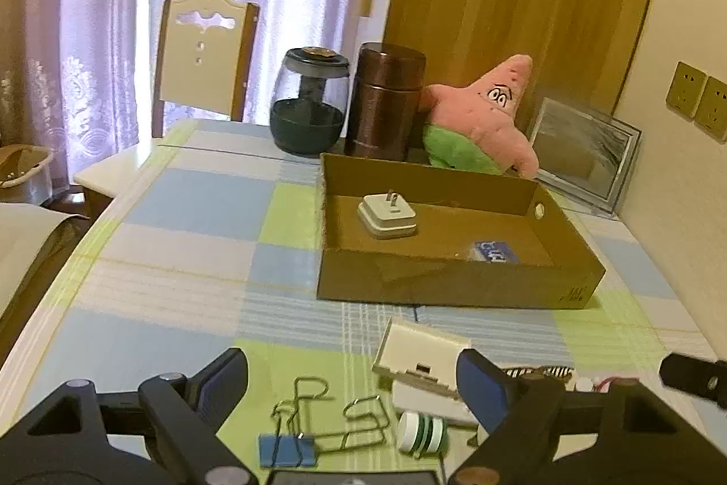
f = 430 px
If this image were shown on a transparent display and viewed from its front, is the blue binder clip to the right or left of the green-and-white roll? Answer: Left
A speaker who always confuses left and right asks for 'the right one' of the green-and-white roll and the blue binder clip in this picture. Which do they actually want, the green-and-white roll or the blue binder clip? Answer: The blue binder clip
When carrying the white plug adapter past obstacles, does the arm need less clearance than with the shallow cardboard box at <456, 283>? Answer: Yes
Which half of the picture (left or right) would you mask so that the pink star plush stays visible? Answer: Left
